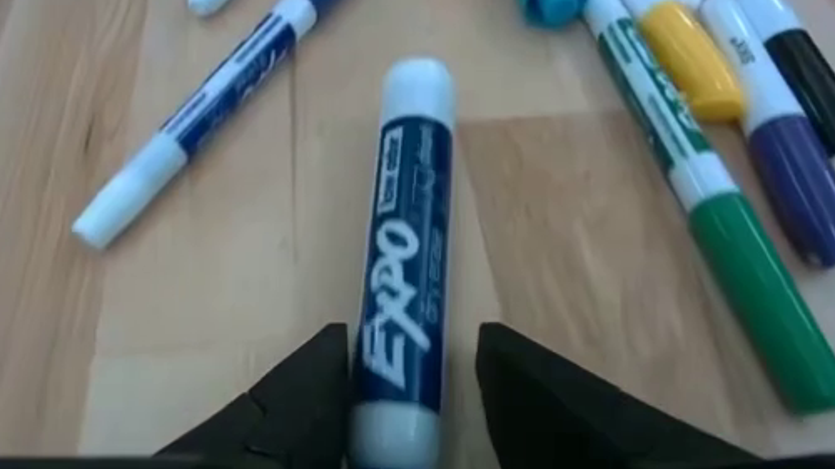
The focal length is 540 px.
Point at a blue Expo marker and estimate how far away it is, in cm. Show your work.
Location: (401, 269)
Edges: (363, 303), (445, 307)
Span in pixels = √((445 − 363)² + (307 − 303)²) = 82 px
True span ≈ 1.5 cm
Distance from the camera = focal length × true span ÷ span in pixels = 540 × 1.5 ÷ 82 = 9.9 cm
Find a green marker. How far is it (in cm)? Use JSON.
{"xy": [735, 277], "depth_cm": 11.2}
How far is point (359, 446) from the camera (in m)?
0.089
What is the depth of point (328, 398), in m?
0.077
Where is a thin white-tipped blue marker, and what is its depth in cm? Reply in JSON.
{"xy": [224, 94], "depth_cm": 13.8}
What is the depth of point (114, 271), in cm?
12.4
